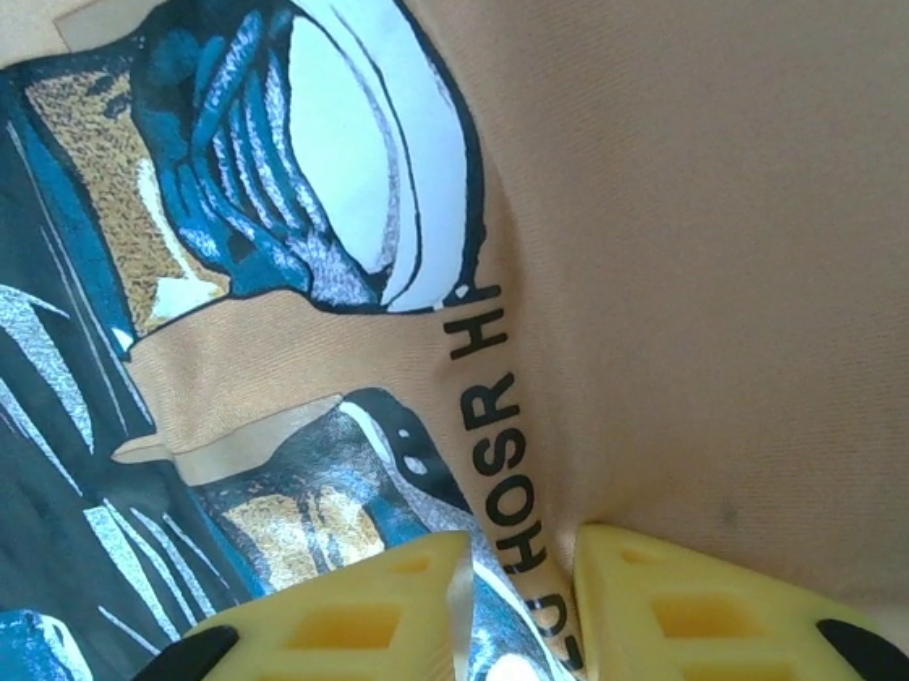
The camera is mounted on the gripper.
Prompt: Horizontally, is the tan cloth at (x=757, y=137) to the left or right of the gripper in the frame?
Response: right

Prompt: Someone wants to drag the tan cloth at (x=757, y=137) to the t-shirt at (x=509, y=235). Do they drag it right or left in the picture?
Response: left

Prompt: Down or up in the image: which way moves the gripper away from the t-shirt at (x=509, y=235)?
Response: down

